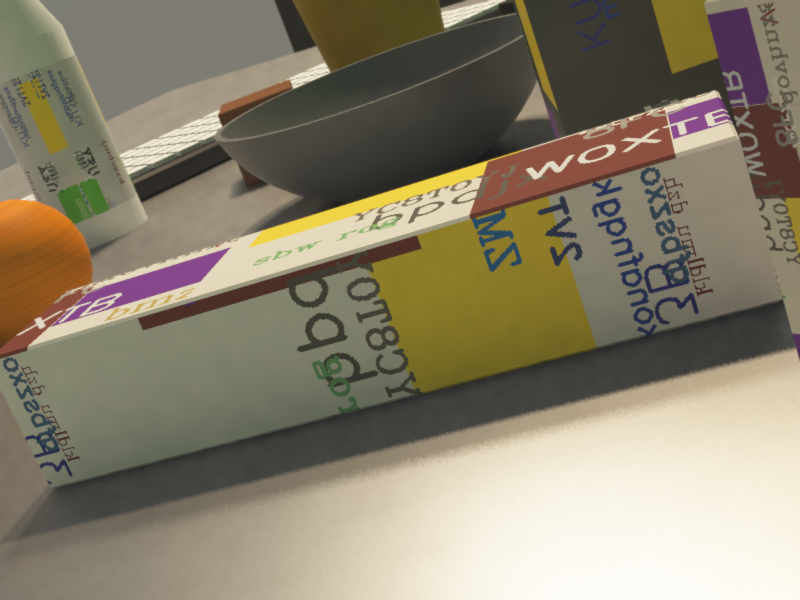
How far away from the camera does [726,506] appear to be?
0.19 metres

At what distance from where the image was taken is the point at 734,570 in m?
0.17

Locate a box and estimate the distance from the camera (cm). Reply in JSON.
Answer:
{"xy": [398, 295], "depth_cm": 26.3}

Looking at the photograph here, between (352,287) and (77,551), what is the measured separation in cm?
8.5

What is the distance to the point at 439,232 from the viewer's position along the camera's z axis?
0.838 ft

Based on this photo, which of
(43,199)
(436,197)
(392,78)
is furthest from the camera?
(43,199)

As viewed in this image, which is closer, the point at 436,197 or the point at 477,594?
the point at 477,594

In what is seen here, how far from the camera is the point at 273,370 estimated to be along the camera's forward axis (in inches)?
10.83

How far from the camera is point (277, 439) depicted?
277 mm

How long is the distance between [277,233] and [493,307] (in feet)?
0.23

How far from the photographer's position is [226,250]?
0.31 metres

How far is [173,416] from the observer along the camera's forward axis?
28.4cm

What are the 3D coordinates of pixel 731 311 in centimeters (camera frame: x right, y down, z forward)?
(7.2, 0.2, 25.1)

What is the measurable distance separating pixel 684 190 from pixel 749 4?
0.07m

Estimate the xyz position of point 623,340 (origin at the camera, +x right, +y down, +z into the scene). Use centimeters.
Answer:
(5.0, 0.9, 25.8)

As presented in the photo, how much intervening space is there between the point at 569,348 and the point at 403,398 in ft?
0.14

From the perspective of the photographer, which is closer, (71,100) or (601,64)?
(601,64)

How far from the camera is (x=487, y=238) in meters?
0.25
